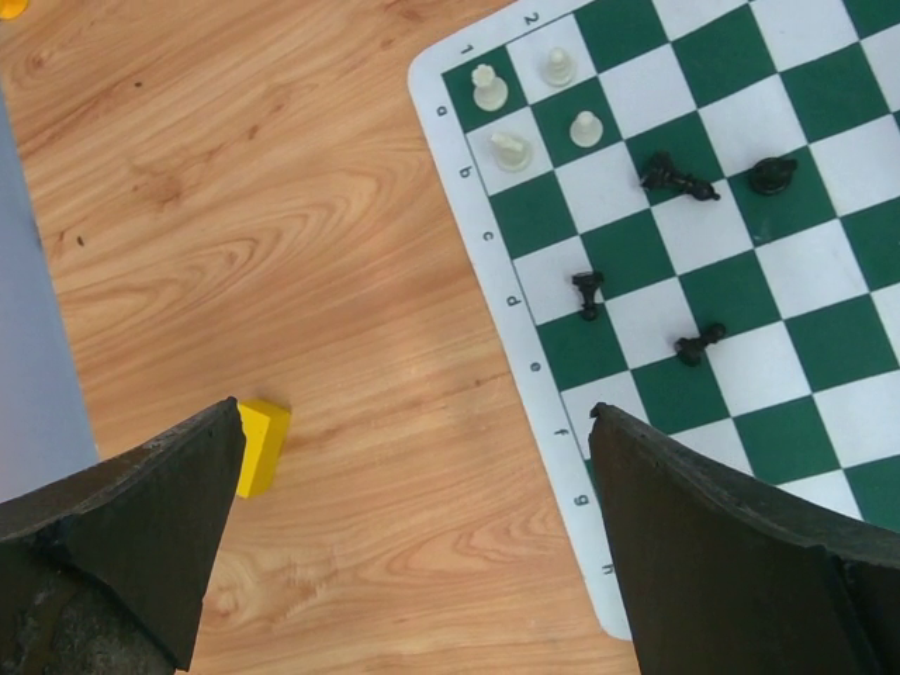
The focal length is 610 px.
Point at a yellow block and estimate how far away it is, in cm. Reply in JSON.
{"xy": [262, 447], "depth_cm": 34.1}
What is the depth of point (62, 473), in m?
0.408
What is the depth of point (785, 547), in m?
0.071
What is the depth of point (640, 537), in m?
0.116
